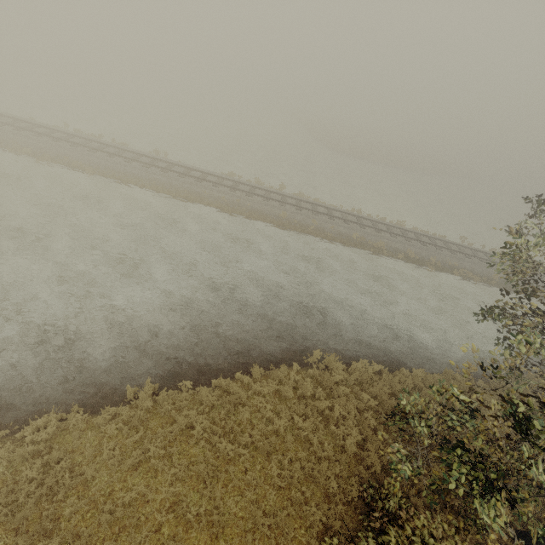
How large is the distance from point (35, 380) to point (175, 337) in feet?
14.9

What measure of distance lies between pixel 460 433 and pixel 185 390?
436 inches

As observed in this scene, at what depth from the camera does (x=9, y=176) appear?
17.8m

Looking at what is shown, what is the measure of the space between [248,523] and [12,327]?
34.5 feet

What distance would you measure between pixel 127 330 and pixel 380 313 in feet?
43.5

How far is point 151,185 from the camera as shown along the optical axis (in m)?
20.7

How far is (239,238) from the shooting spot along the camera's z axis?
18.8 metres

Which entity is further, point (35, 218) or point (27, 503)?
point (35, 218)

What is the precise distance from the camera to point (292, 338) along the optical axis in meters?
12.9

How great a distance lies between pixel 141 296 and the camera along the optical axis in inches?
500

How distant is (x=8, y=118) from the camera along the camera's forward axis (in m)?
22.4

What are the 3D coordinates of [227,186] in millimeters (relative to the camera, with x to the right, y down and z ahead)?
(-3694, -7071, 22516)

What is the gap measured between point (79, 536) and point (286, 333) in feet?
29.7

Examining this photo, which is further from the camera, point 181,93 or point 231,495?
point 181,93

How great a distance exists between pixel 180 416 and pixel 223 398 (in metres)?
1.44

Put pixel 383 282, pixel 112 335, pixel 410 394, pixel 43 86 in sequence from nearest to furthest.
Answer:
1. pixel 112 335
2. pixel 410 394
3. pixel 383 282
4. pixel 43 86

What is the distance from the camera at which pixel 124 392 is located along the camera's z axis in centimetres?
920

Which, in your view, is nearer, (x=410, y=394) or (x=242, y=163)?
(x=410, y=394)

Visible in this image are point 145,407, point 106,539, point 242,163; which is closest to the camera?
point 106,539
